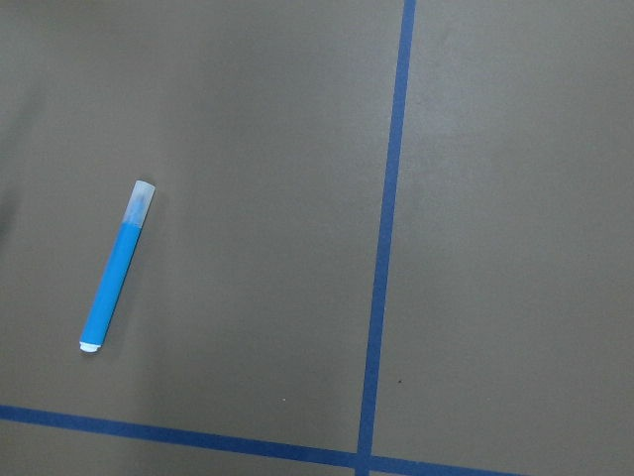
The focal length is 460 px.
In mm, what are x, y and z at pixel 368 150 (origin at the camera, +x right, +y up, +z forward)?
(41, 70, 373)

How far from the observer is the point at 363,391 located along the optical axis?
0.33m

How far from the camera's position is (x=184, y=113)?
15.16 inches

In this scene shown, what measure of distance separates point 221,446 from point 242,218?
0.17 metres

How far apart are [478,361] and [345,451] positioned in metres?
0.12

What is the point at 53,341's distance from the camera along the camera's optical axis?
0.35 meters

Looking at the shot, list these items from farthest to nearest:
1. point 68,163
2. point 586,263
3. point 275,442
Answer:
point 68,163 → point 586,263 → point 275,442

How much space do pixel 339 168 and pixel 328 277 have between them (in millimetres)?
89

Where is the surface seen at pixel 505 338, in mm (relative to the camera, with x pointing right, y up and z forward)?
(139, -75, 337)

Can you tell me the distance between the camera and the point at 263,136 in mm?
378

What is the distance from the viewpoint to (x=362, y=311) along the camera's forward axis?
0.34 m

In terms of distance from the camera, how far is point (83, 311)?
351 millimetres

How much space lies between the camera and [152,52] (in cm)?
39.9

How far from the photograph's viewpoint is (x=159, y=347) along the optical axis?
1.126 ft

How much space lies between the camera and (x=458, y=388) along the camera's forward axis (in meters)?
0.33

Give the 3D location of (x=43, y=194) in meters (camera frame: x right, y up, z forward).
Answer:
(-0.224, 0.034, 0.372)

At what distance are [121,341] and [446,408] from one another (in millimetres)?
245

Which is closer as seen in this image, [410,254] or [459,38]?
[410,254]

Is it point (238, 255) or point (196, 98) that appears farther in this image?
point (196, 98)

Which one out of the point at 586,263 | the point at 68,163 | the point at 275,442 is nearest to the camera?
the point at 275,442

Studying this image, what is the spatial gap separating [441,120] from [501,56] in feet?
0.26

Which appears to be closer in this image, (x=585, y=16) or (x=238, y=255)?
(x=238, y=255)

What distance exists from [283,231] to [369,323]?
0.10 metres
